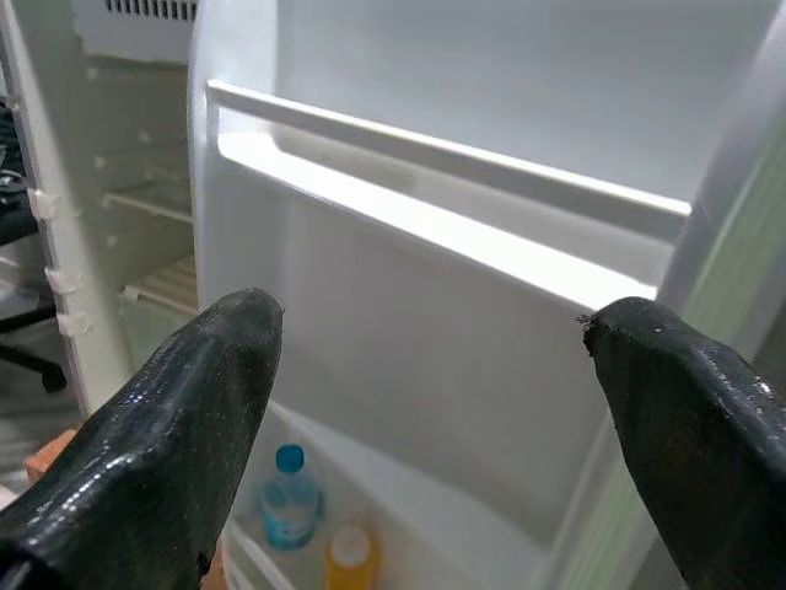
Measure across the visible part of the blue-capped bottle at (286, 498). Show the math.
Actual span: about 7.3 cm
Edge pixels: (258, 510), (320, 485)
Span in the image = sqrt((320 - 258)^2 + (510 - 485)^2) = 67 px
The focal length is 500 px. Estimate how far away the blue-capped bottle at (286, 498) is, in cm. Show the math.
Distance = focal length * actual span / span in the image = 500 * 7.3 / 67 = 54.5 cm
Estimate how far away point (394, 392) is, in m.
0.409
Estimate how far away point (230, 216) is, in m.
0.399
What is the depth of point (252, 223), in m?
0.411
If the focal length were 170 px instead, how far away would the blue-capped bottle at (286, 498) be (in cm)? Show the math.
Distance = focal length * actual span / span in the image = 170 * 7.3 / 67 = 18.5 cm
